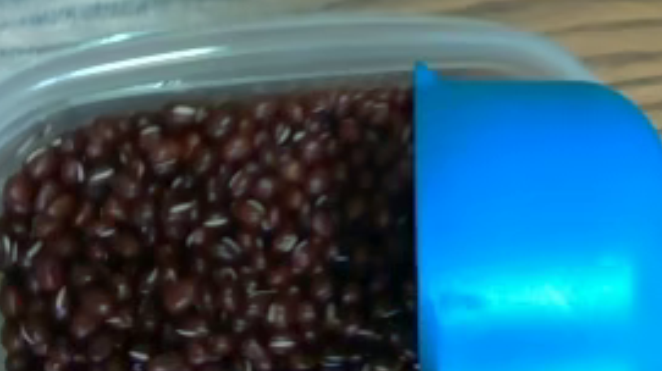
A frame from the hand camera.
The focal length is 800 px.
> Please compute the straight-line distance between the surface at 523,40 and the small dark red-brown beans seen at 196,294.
9.3 cm.
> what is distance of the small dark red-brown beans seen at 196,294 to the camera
18.2 cm.
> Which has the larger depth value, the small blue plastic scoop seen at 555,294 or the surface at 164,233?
The surface at 164,233.
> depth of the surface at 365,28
16.5 cm.
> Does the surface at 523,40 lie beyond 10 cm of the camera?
Yes.
